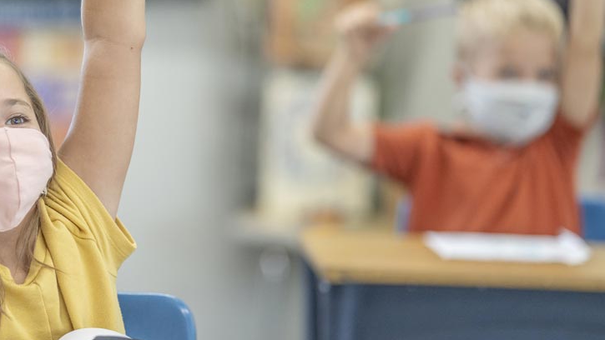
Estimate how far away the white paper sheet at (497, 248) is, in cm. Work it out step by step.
Edge pixels: (428, 248), (590, 248)
Physical span ~ 25.0 cm
Span in pixels = 590 - 428 = 162 px
Focal length ~ 2800 px
Depth = focal length * physical span / span in pixels = 2800 * 25.0 / 162 = 432.1 cm
